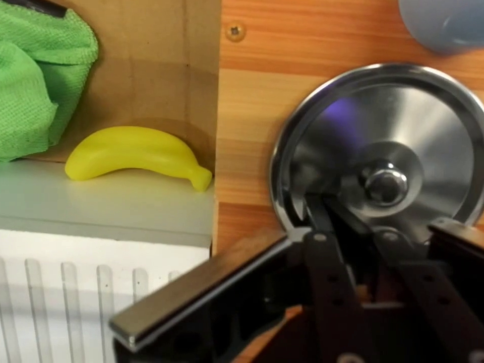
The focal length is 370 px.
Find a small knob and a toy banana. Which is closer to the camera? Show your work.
Small knob: pixel (387, 186), depth ≈ 16.5 cm
Toy banana: pixel (131, 151), depth ≈ 25.3 cm
Depths: 16.5 < 25.3
Closer: small knob
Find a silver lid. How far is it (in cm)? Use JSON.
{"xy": [434, 136], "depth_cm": 15.8}
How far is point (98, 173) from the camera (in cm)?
25.9
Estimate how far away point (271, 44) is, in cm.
15.1
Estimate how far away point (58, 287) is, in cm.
19.5
